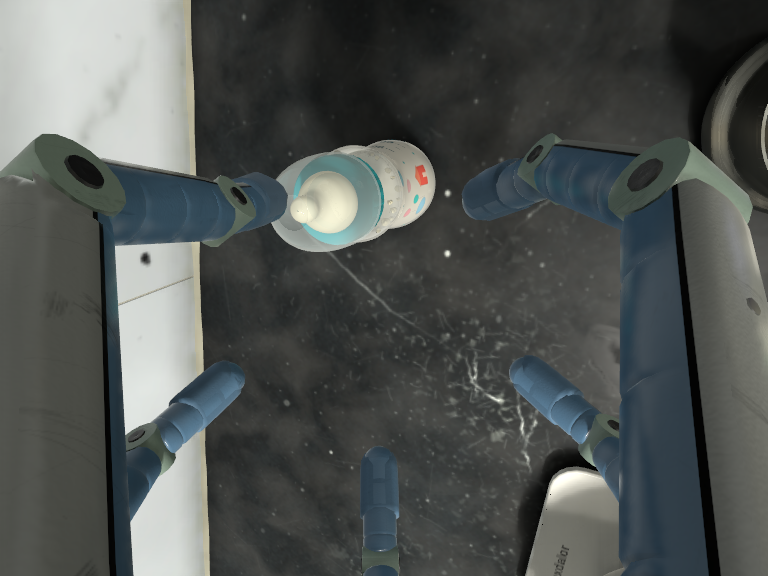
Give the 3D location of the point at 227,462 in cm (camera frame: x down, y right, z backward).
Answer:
(16.9, -15.2, -46.6)

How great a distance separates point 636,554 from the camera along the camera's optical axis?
0.136 ft

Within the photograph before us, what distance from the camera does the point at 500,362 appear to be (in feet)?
1.122

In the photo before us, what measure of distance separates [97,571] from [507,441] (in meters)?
0.352

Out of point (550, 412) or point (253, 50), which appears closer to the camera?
point (550, 412)

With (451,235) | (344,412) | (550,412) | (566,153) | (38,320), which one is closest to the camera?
(38,320)

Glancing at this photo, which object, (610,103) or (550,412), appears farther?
(610,103)

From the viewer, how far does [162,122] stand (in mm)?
343

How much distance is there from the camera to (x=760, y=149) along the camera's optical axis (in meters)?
0.200

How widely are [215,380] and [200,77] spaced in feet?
0.915

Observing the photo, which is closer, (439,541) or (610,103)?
(610,103)

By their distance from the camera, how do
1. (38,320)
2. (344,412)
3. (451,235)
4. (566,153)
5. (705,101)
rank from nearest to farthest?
(38,320) → (566,153) → (705,101) → (451,235) → (344,412)

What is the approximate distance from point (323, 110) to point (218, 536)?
0.439 meters

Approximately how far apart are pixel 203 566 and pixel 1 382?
0.576 m

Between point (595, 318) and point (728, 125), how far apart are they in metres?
0.129

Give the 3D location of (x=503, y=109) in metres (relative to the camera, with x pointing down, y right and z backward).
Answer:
(-0.109, 0.073, -0.294)

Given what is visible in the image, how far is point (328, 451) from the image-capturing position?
41.9 cm

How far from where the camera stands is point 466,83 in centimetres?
29.7

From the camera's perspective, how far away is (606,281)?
30.3 cm

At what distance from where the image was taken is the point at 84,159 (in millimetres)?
70

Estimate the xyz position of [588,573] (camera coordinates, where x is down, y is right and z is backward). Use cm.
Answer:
(20.6, 14.7, -34.6)

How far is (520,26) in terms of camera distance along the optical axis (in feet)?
0.914

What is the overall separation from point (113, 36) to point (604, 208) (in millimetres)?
326
